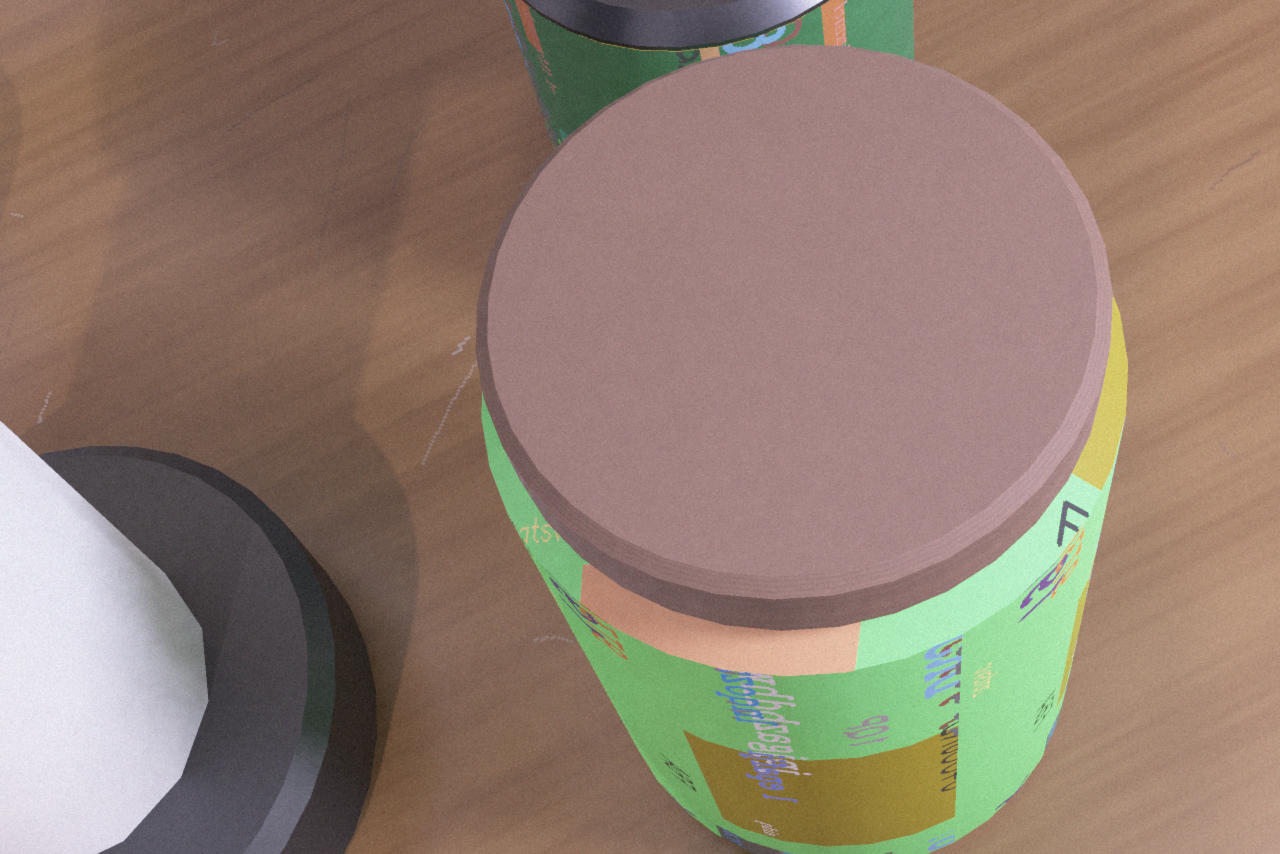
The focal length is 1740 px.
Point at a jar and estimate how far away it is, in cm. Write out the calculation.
Position in the image: (811, 435)
Opposite edges: (487, 449), (1118, 449)
Size in the image = 1118 − 487 = 631 px
Physical size ≈ 8.3 cm
Depth = focal length × physical size / size in the image = 1740 × 8.3 / 631 = 22.9 cm
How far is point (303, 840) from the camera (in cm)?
31.7
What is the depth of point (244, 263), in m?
0.406
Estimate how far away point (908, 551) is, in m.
0.201
